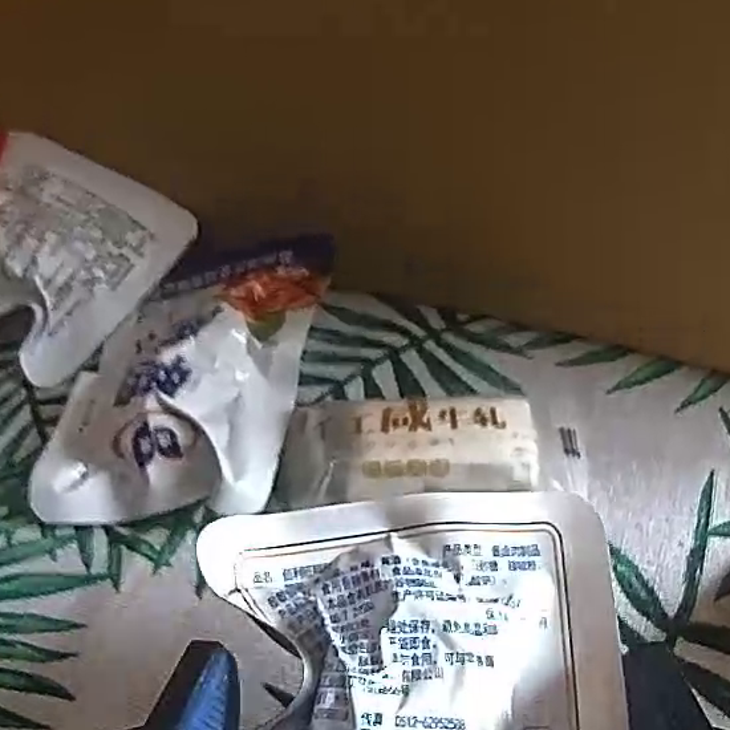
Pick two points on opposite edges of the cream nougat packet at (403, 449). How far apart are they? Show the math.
Real span ≈ 6.5 cm
Edges: (284, 455), (583, 441)
Apparent span = √((583 - 284)² + (455 - 441)²) = 299 px
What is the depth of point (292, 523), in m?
0.123
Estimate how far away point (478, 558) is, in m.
0.120
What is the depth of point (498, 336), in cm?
20.7
